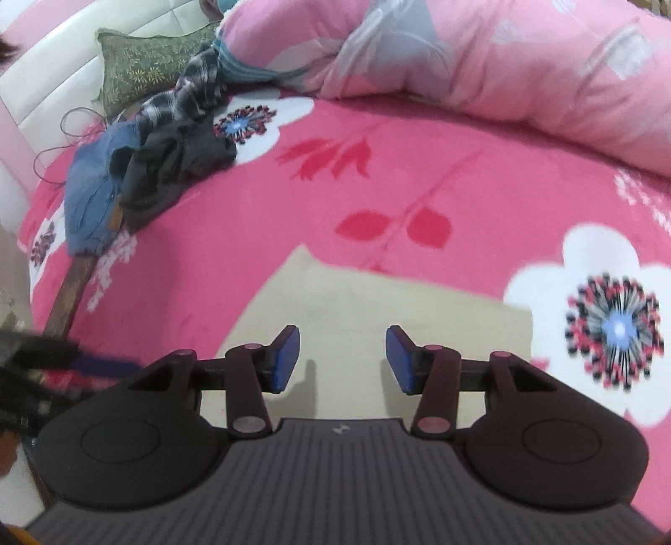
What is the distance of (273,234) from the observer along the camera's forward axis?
33.8 cm

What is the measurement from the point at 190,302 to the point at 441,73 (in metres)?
0.414

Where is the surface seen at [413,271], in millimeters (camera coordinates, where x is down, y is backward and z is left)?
(2, -283, -67)

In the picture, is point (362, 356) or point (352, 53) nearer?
point (362, 356)

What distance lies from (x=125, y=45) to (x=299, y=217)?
0.730 meters

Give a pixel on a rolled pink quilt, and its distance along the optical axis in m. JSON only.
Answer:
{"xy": [503, 71], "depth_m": 0.290}

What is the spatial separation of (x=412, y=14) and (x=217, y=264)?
0.394 meters

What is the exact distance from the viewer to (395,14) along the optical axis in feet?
1.010

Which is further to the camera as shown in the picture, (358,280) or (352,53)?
(352,53)

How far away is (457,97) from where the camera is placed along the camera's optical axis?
1.190 ft

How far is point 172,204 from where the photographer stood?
1.291 feet

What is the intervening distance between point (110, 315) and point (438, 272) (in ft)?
1.246

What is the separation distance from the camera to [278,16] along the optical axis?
1.203 ft

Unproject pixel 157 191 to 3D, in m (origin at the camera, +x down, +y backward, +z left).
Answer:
(-0.110, -0.381, 0.259)

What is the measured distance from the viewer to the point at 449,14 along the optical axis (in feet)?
0.913

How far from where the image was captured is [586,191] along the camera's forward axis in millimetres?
286

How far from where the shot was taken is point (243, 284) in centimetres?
30.7

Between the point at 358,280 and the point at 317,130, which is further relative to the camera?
the point at 317,130

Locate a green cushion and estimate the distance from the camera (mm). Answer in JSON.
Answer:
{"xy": [142, 66], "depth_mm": 546}

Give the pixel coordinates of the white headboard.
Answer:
[41, 83]
